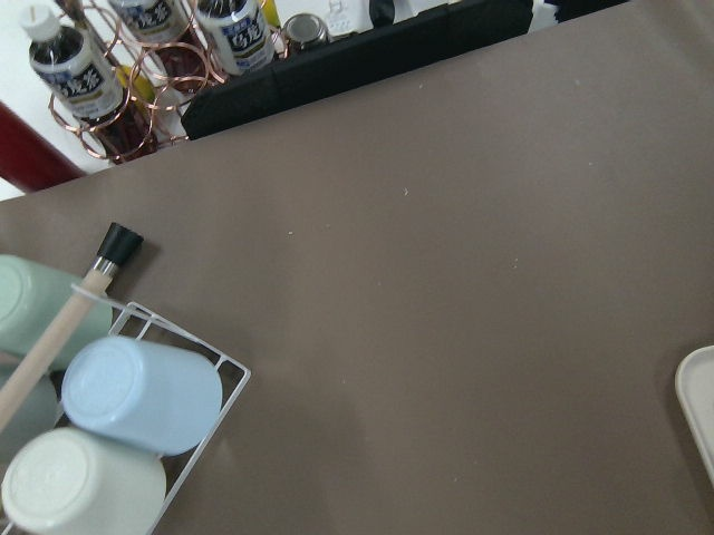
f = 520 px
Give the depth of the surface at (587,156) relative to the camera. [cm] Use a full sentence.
The surface at (587,156) has a depth from the camera of 50.7 centimeters.
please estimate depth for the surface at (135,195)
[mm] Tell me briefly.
The surface at (135,195) is at a depth of 523 millimeters.
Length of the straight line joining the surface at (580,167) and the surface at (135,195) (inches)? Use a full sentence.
The segment joining the surface at (580,167) and the surface at (135,195) has a length of 17.4 inches.
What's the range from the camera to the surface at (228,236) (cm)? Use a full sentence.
The surface at (228,236) lies at roughly 50.3 centimeters from the camera.
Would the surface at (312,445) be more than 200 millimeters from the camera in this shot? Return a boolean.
true
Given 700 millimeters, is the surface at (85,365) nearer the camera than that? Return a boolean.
true
